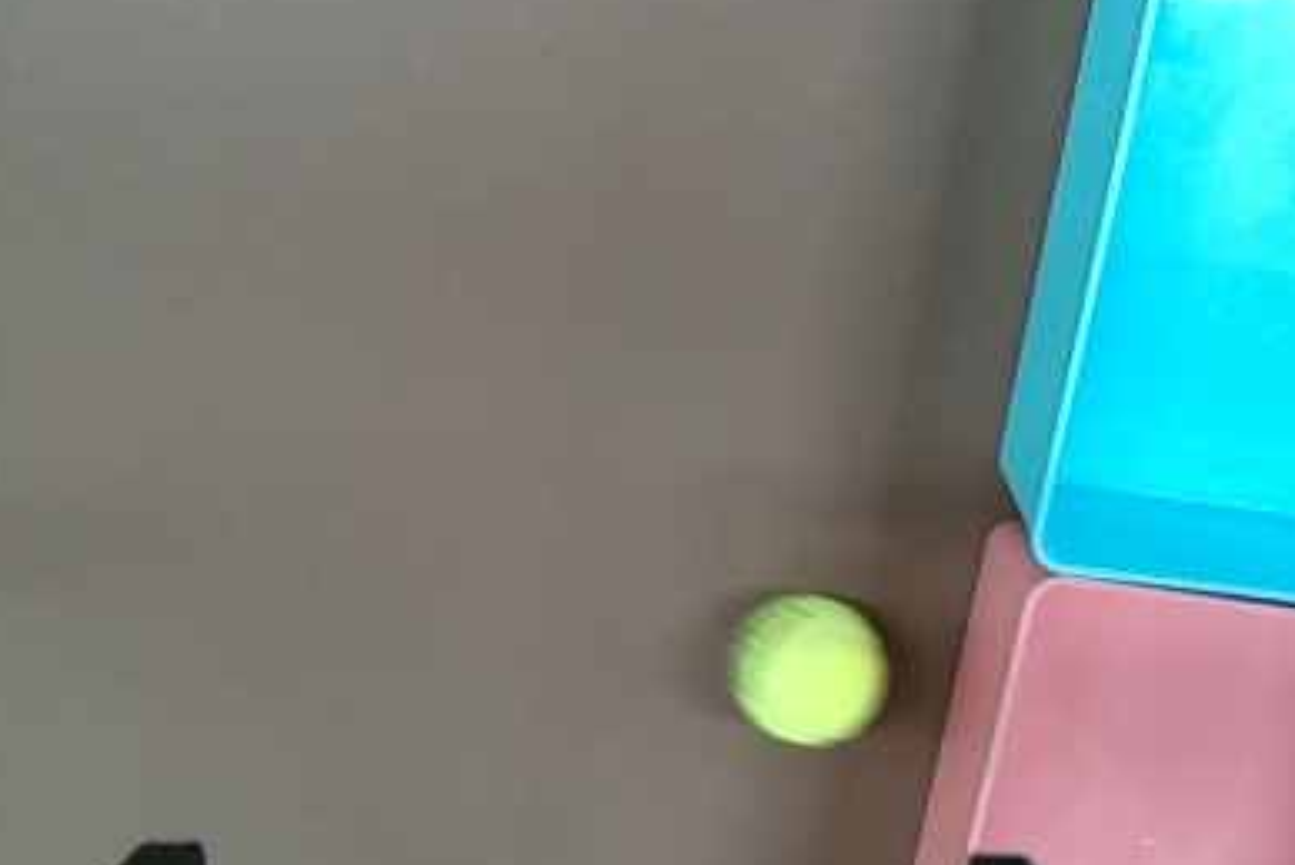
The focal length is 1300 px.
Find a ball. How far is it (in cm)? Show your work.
Position in the image: (802, 669)
Endpoints: (732, 671), (886, 671)
Span in the image = 886 - 732 = 154 px
Physical span ≈ 7.1 cm
Depth = focal length * physical span / span in the image = 1300 * 7.1 / 154 = 59.9 cm
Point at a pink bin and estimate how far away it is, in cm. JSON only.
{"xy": [1286, 813], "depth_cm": 64.3}
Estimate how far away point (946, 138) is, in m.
0.566
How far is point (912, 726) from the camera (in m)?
0.634
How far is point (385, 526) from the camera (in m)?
0.610
